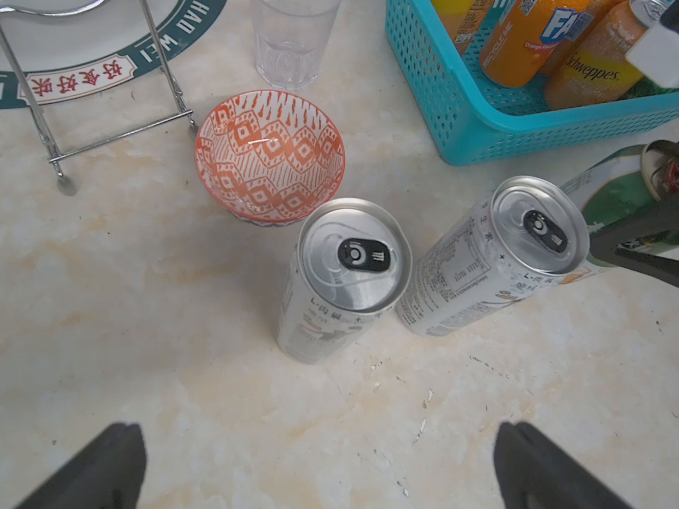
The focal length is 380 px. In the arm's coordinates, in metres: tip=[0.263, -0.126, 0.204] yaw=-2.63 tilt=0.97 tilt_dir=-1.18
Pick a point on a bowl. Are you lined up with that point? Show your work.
Bowl: pixel (270, 147)
Where the gripper would land if lowered vertically: (262, 435)
Offset right in the picture: about -0.005 m, ignoring height (the point only appears right of the landing spot because of the viewpoint)
Offset up in the picture: about 0.210 m
Picture right, in the arm's axes = (cos(yaw), sin(yaw)) = (cos(-2.63), sin(-2.63)) = (-0.872, -0.490)
Picture up, in the arm's axes = (-sin(yaw), cos(yaw)) = (0.490, -0.872)
Move = offset right * picture right + offset up * picture up = -0.005 * (-0.872, -0.490) + 0.210 * (0.490, -0.872) = (0.107, -0.181) m
Target = tip + move = (0.263, -0.126) + (0.107, -0.181) = (0.370, -0.307) m
Distance to move = sqrt(0.107^2 + (-0.181)^2) = 0.210 m
Lined up (within 0.02 m)? 0.210 >= 0.02, so no
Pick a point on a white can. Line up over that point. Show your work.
White can: pixel (513, 247)
Where the gripper would land if lowered vertically: (262, 435)
Offset right in the picture: about 0.110 m
Offset up in the picture: about 0.076 m
Picture right, in the arm's axes = (cos(yaw), sin(yaw)) = (cos(-2.63), sin(-2.63)) = (-0.872, -0.490)
Picture up, in the arm's axes = (-sin(yaw), cos(yaw)) = (0.490, -0.872)
Move = offset right * picture right + offset up * picture up = 0.110 * (-0.872, -0.490) + 0.076 * (0.490, -0.872) = (-0.059, -0.120) m
Target = tip + move = (0.263, -0.126) + (-0.059, -0.120) = (0.204, -0.246) m
Distance to move = sqrt((-0.059)^2 + (-0.120)^2) = 0.134 m
Lined up before moving (within 0.02 m)? 0.134 >= 0.02, so no
